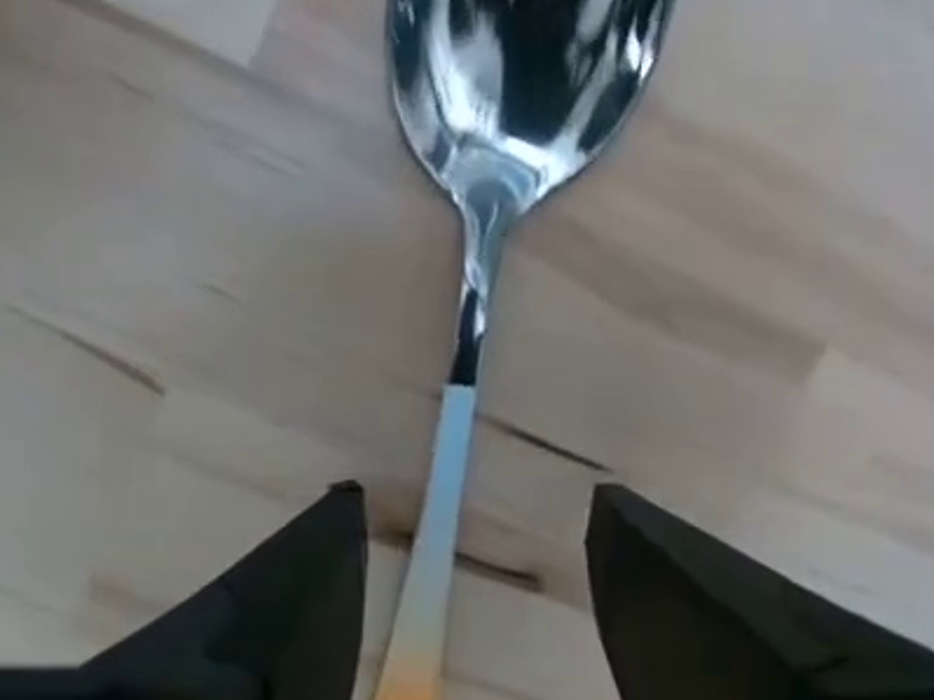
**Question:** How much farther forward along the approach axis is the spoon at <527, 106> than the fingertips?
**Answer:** 1.4 cm

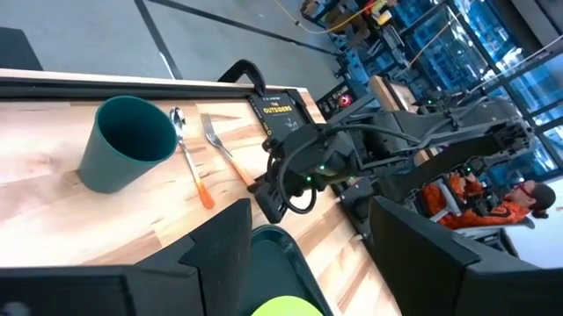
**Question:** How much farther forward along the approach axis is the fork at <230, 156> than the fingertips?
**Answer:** 40.1 cm

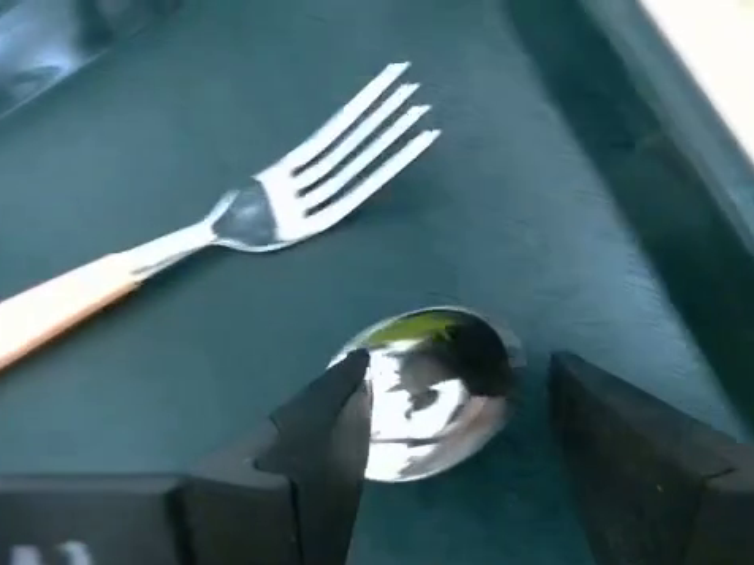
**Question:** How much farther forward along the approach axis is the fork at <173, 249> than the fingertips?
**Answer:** 3.7 cm

